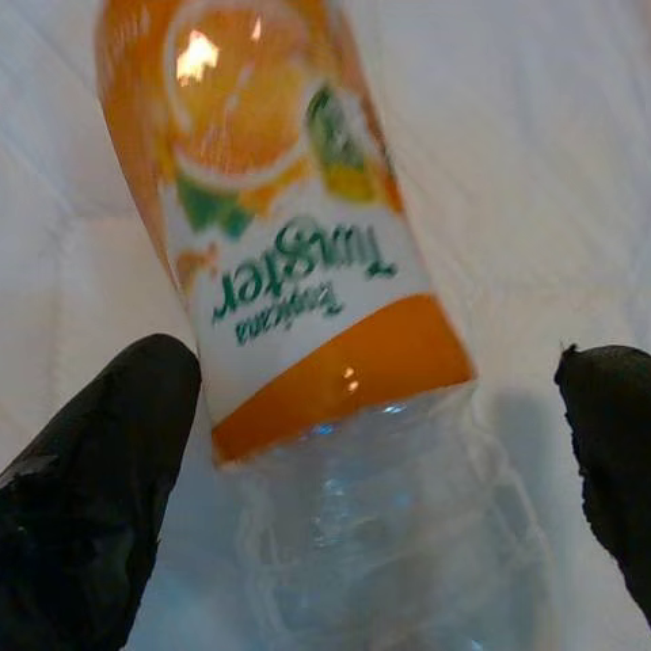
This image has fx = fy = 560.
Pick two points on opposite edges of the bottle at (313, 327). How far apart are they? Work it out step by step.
Actual size ≈ 4.5 cm
Edges: (201, 361), (433, 293)
Size in pixels = sqrt((433 - 201)^2 + (361 - 293)^2) = 242 px
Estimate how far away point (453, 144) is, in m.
0.176
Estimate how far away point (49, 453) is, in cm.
6.5
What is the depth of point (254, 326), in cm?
9.5
